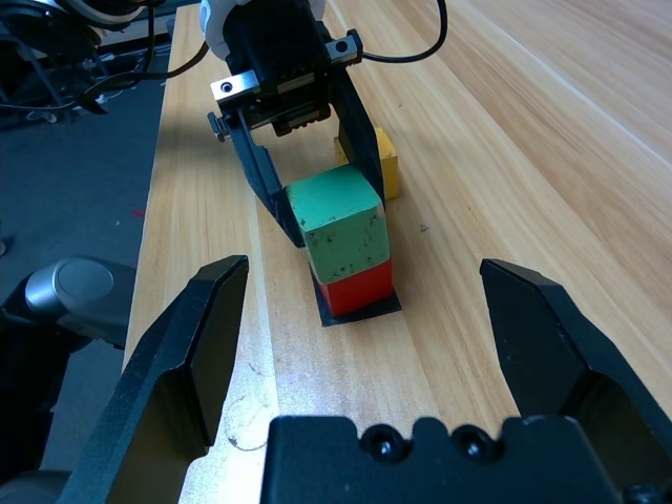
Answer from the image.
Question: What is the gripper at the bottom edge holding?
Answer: Nothing; its jaws are open

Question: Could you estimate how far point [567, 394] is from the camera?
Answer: 83 millimetres

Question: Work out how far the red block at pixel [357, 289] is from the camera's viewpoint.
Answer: 242 millimetres

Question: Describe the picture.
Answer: A robot gripper at the top holds a green block over a red block on a dark square, with a yellow block behind on a wooden table and another gripper's open black jaws in the foreground.

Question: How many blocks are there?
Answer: Three

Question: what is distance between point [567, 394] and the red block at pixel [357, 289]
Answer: 162 millimetres

